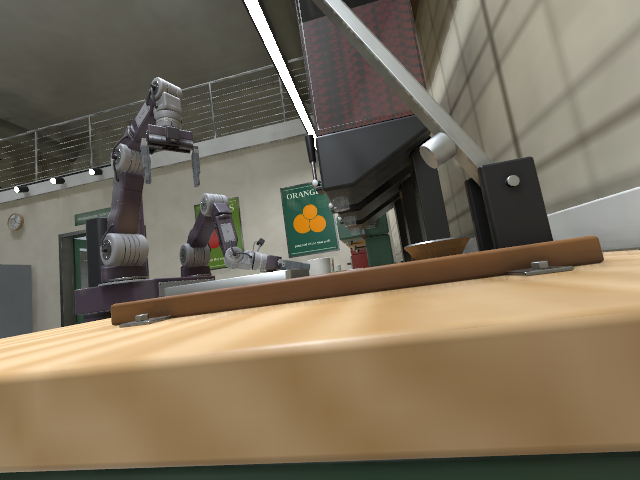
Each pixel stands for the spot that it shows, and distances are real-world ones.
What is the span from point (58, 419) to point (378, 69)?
0.351 m

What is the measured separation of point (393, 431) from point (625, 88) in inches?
18.04

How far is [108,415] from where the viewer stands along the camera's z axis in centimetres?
9.6

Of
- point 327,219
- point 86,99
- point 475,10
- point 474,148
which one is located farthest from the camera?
point 86,99

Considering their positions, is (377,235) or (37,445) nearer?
(37,445)

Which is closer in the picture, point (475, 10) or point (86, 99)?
point (475, 10)

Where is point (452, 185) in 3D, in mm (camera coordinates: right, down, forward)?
(449, -185, 979)

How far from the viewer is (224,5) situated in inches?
264.17

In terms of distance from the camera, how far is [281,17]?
6.080 m

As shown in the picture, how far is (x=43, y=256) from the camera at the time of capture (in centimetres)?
492.4

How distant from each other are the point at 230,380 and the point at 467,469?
0.072 meters

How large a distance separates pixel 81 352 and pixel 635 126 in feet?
1.710

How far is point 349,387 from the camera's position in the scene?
0.083 metres

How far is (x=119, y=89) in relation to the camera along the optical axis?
29.077 feet

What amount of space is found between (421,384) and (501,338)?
0.025 meters

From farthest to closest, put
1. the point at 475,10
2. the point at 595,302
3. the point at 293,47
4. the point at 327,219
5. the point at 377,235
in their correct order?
the point at 293,47 → the point at 327,219 → the point at 377,235 → the point at 475,10 → the point at 595,302

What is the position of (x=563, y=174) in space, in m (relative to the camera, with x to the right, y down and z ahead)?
(0.372, -0.100, 0.441)

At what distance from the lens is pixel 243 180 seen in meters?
4.382

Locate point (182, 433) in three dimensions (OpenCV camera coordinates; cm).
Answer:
(-4.3, 6.0, 9.0)

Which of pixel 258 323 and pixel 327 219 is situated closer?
pixel 258 323

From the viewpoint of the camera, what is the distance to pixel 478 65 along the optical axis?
65.5 cm

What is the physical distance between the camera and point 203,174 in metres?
4.516

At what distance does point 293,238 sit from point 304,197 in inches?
24.08
